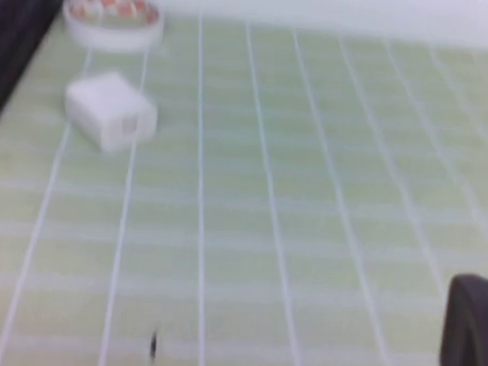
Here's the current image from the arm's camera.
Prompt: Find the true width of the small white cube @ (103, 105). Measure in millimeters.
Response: That'd be about 65 mm.

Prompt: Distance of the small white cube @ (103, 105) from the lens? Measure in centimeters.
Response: Estimated at 45.5 cm.

